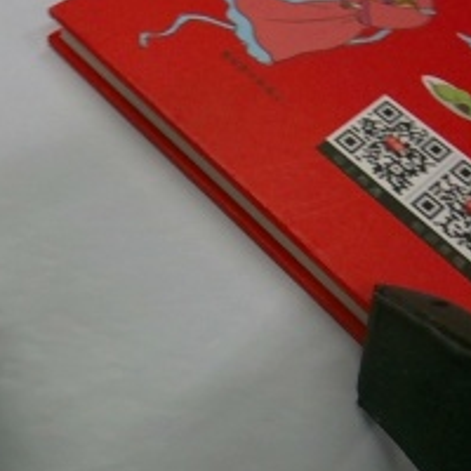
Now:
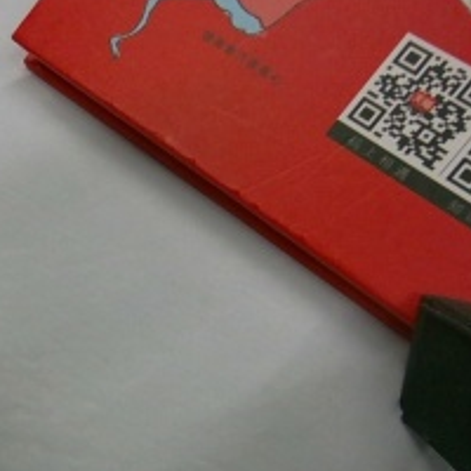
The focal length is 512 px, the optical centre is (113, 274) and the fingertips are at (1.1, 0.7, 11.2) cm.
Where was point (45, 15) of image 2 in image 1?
[85, 1]
